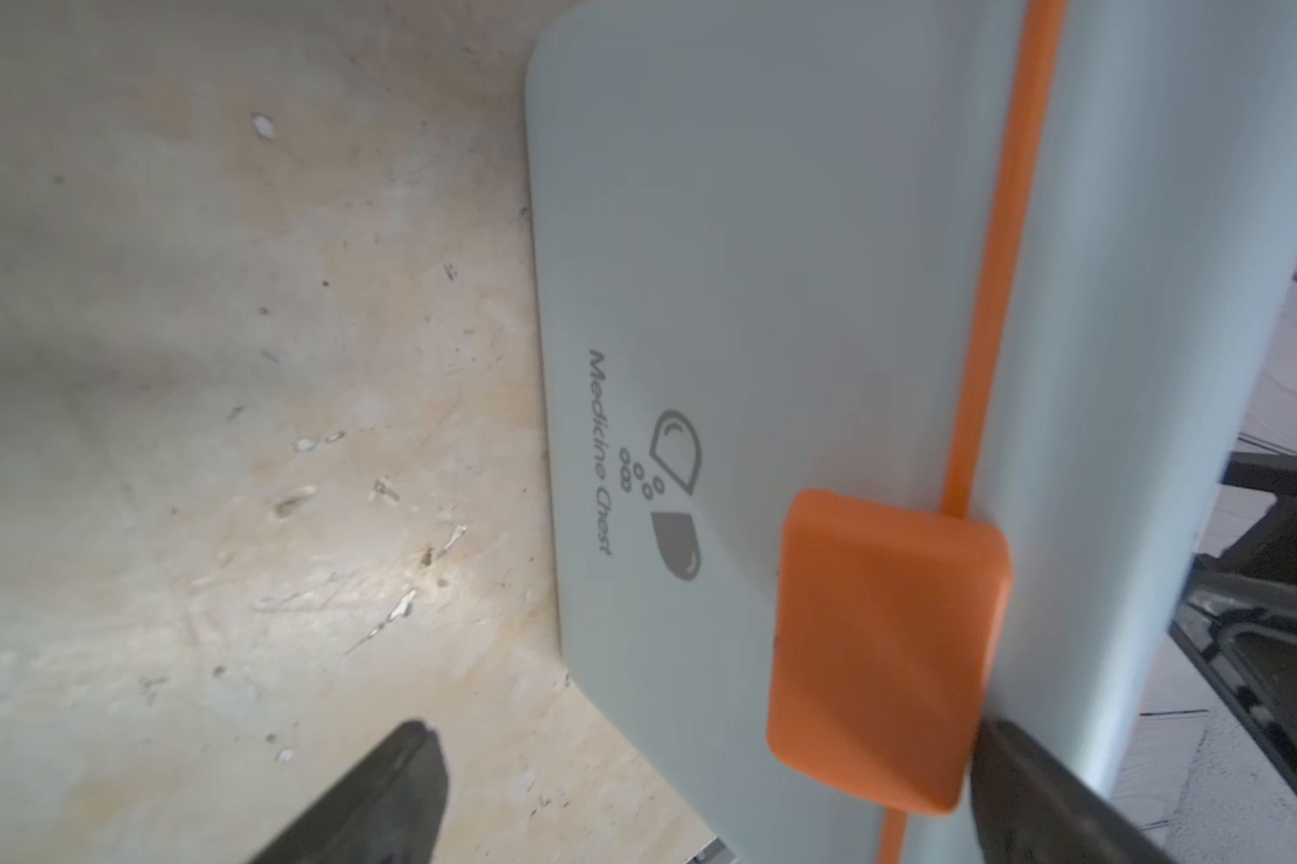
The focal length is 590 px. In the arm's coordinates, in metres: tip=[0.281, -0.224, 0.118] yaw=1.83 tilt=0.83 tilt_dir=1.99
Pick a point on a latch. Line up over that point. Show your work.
Latch: pixel (884, 652)
Spot straight below the gripper: (411, 510)
Error right in the picture ≈ 0.017 m
Error up in the picture ≈ 0.018 m (as if seen from straight overhead; perspective puts the point's pixel below the landing spot)
Picture right, in the arm's axes = (cos(yaw), sin(yaw)) = (cos(1.83), sin(1.83)) = (-0.256, 0.967)
Picture up, in the arm's axes = (-sin(yaw), cos(yaw)) = (-0.967, -0.256)
Move = error right × picture right + error up × picture up = 0.017 × (-0.256, 0.967) + 0.018 × (-0.967, -0.256) = (-0.022, 0.012) m
New position = tip + move = (0.281, -0.224) + (-0.022, 0.012) = (0.259, -0.212) m
Distance to move = √((-0.022)² + 0.012²) = 0.025 m
Lined up already (within 0.02 m)? 0.025 ≥ 0.02, so no
